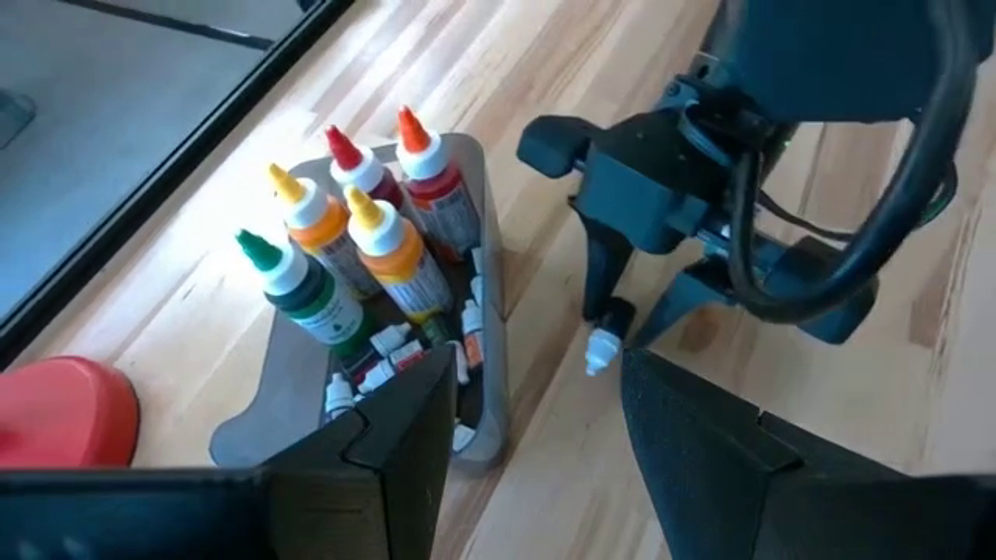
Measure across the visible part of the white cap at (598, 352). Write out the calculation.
True size: about 2.7 cm
Endpoints: (586, 372), (610, 333)
Apparent size = sqrt((610 - 586)^2 + (372 - 333)^2) = 46 px
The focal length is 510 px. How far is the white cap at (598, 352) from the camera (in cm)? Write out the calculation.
Distance = focal length * true size / apparent size = 510 * 2.7 / 46 = 29.9 cm
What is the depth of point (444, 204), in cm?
29.9
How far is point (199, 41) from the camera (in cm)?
235.7
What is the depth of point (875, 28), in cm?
13.2
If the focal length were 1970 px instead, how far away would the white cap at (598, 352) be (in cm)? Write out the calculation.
Distance = focal length * true size / apparent size = 1970 * 2.7 / 46 = 115.6 cm
